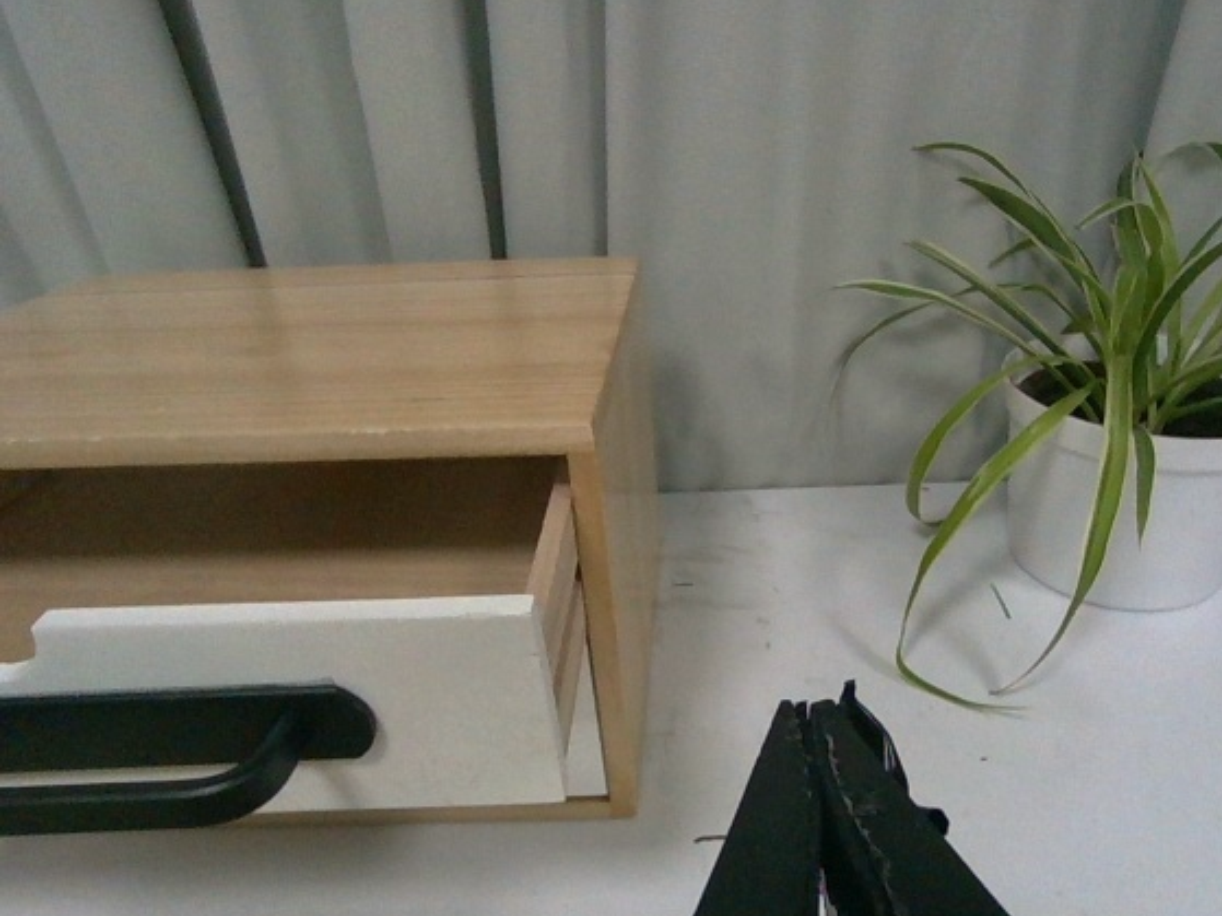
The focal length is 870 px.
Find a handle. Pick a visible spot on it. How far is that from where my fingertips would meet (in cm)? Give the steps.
Where the fingertips would meet: at (768, 717), depth ≈ 10.0 cm
Handle: at (165, 753), depth ≈ 26.3 cm
Ahead = object depth − fingertip depth = 26.3 − 10.0 = 16.3 cm
Right of the fingertips ≈ -17.1 cm
Down from the fingertips ≈ 4.8 cm
Straight-line distance = √(ahead² + right² + down²) = √(16.3² + (-17.1)² + 4.8²) = 24.1 cm
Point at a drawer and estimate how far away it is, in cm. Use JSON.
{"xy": [418, 676], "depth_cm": 25.3}
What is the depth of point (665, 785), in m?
0.450
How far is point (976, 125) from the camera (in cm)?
56.1
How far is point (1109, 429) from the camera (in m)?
0.472
